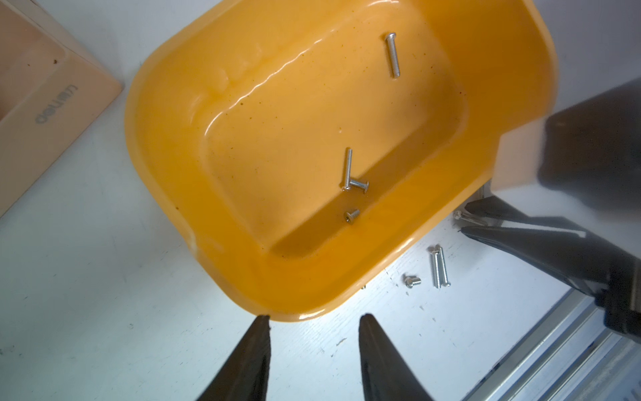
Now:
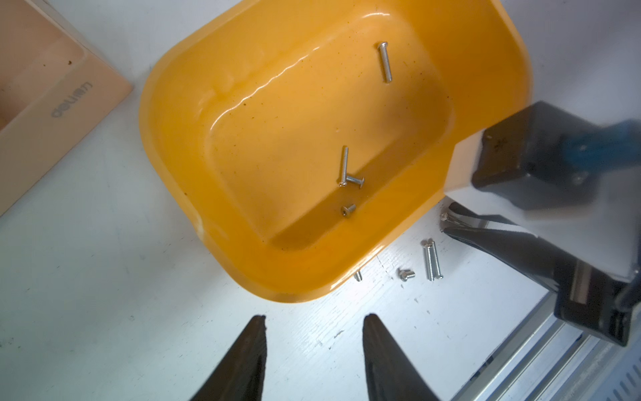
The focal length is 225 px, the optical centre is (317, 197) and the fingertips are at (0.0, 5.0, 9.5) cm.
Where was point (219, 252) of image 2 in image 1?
[214, 269]
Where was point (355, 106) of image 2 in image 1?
[359, 104]
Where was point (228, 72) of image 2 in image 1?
[222, 70]
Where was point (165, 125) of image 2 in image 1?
[154, 132]
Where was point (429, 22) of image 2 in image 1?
[442, 10]
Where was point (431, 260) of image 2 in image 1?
[438, 267]
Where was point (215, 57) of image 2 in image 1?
[207, 55]
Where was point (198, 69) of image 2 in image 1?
[188, 69]
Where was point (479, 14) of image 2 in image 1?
[500, 2]
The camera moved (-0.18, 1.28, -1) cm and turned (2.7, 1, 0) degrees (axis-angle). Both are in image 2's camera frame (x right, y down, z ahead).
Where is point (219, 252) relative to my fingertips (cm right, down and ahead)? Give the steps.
In image 1: (214, 269)
Lens distortion: small
Corrected for the turn = (214, 269) rotated by (-2.7, -1, 0) degrees = (207, 282)
Parallax in y = 282 - 252 = 30 px
Pixels from centre = 282 - 197 = 85 px
Depth = (focal length · move down - pixels from centre · move ahead) / parallax = (225 · 1.28 - 85 · (-1)) / 30 = (288 - (-85)) / 30 = 373 / 30 = 12.4 cm
Right of the camera ≈ -5.4 cm
Down from the camera ≈ 2.8 cm
From the fingertips = (right, down, depth) - fingertips = (-5.4, 2.8, 12.4) - (0.0, 5.0, 9.5) = (-5.4, -2.2, 2.9) cm
Would the fingertips close on that exact spot? no
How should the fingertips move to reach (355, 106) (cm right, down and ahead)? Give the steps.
In image 1: (359, 104)
Lens distortion: small
Corrected for the turn = (359, 104) rotated by (-2.7, -1, 0) degrees = (354, 116)
Parallax in y = 116 - 106 = 10 px
Pixels from centre = 116 - 197 = -81 px
Depth = (focal length · move down - pixels from centre · move ahead) / parallax = (225 · 1.28 - (-81) · (-1)) / 10 = (288 - 81) / 10 = 207 / 10 = 20.7 cm
Right of the camera ≈ 3.5 cm
Down from the camera ≈ -7.8 cm
From the fingertips = (right, down, depth) - fingertips = (3.5, -7.8, 20.7) - (0.0, 5.0, 9.5) = (3.5, -12.8, 11.2) cm
Would the fingertips close on that exact spot? no
